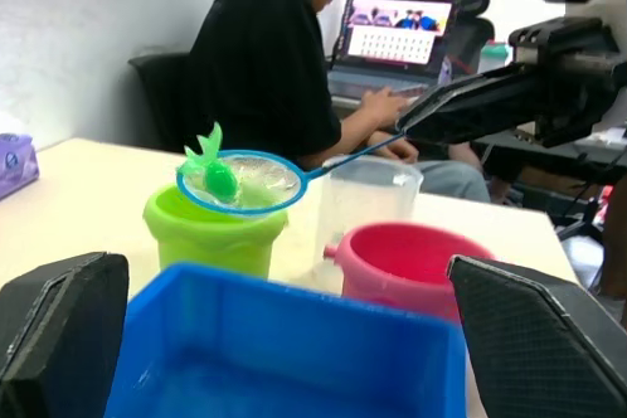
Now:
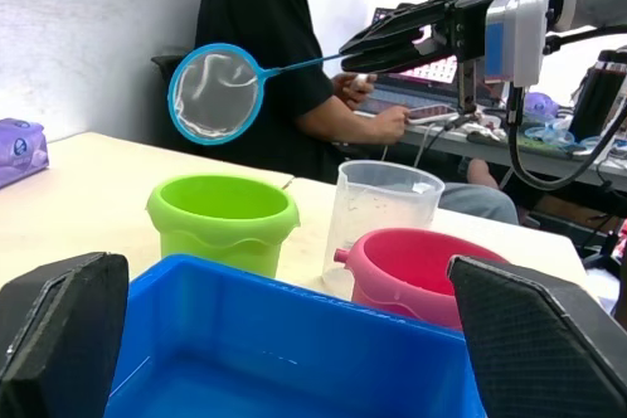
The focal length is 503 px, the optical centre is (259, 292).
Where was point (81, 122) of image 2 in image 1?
[66, 129]
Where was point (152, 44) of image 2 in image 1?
[131, 45]
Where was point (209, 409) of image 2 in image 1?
[218, 404]
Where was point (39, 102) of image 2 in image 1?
[24, 113]
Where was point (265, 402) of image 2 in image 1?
[268, 394]
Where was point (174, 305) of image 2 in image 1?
[178, 310]
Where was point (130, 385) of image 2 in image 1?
[143, 388]
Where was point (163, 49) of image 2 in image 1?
[141, 49]
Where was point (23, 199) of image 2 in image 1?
[18, 212]
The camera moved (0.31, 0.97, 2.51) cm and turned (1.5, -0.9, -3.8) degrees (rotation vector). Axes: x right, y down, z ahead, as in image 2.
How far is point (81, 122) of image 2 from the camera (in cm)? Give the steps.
Same point in image 1: (66, 129)
Lens distortion: small
Corrected for the turn = (66, 129) rotated by (-1.5, 0.9, 3.8) degrees = (87, 132)
Shift in y = 132 - 122 = 10 px
Pixels from centre = 132 - 292 = -160 px
Depth = (focal length * move down - pixels from centre * move ahead) / shift = (503 * 0.97 - (-160) * 2.51) / 10 = (487.91 - (-401.6)) / 10 = 889.51 / 10 = 89.0 cm
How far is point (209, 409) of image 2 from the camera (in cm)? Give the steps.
Same point in image 1: (218, 404)
Lens distortion: small
Corrected for the turn = (218, 404) rotated by (-1.5, 0.9, 3.8) degrees = (218, 415)
Shift in x = 218 - 209 = 9 px, too small to triangulate
Depth ≈ 30.8 cm
